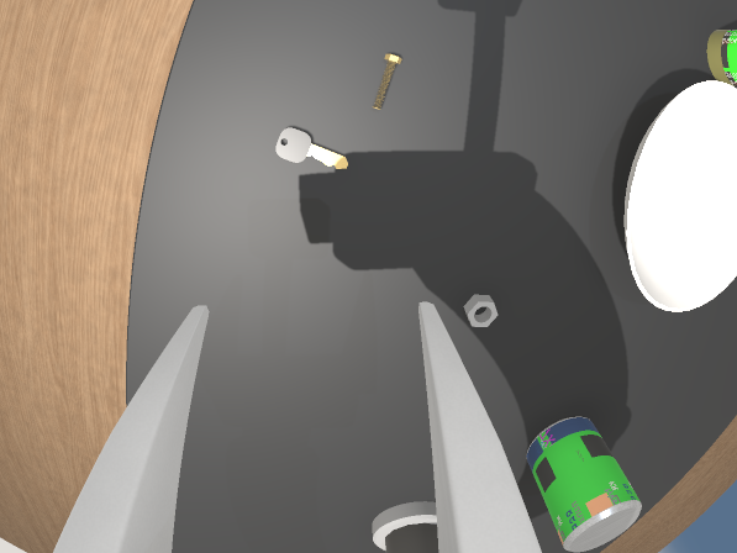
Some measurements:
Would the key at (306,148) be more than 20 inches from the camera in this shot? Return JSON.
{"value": false}
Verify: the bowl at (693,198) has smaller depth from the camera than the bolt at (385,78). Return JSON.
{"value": false}
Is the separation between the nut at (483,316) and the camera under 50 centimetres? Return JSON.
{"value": true}
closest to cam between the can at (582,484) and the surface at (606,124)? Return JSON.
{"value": "surface at (606,124)"}
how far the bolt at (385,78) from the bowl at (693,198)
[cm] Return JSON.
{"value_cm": 25.0}
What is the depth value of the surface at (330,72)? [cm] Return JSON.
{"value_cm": 19.9}
